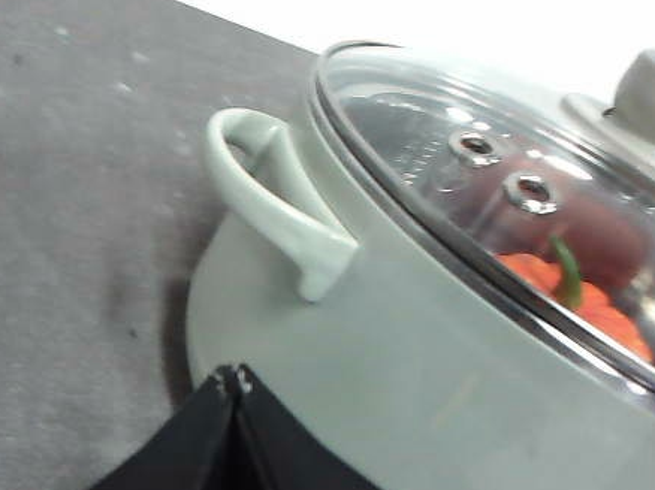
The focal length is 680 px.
The lateral offset of the steamer at (416, 371) from the gripper fingertips is 5.1 centimeters right.
Seen from the wrist camera, the orange pumpkin at (589, 304) is offset from the fingertips by 14.5 centimeters right.
Only counting the approach direction, the orange pumpkin at (589, 304) is forward of the fingertip plane by 13.7 centimeters.
Moving straight along its axis, the tool tip reaches the level of the steamer at (416, 371) after 4.8 centimeters.
